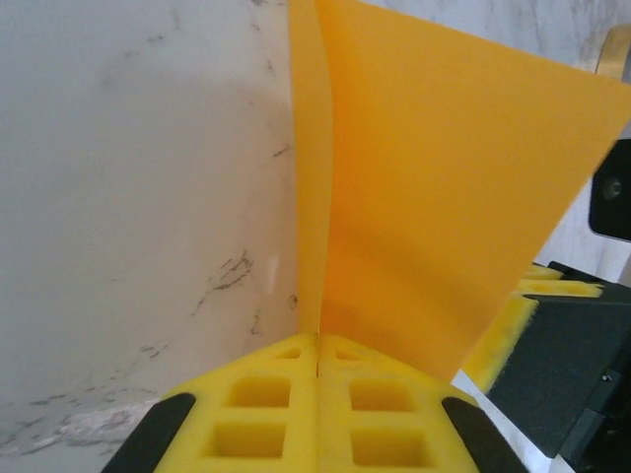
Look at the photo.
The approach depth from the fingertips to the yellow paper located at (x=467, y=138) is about 2.3 centimetres.
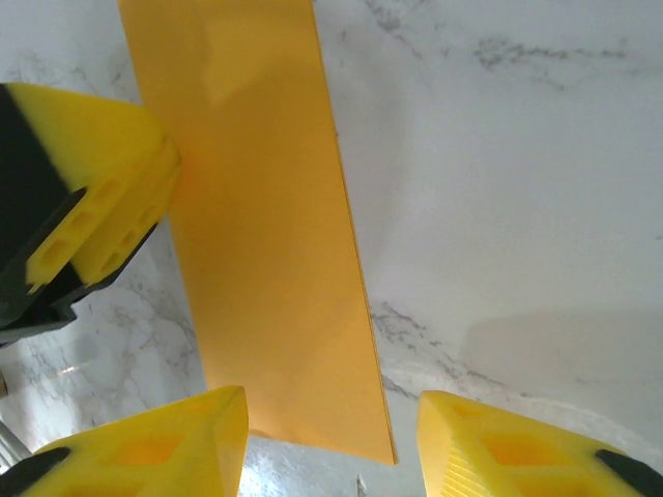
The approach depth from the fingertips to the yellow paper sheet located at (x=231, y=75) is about 9.3 centimetres.
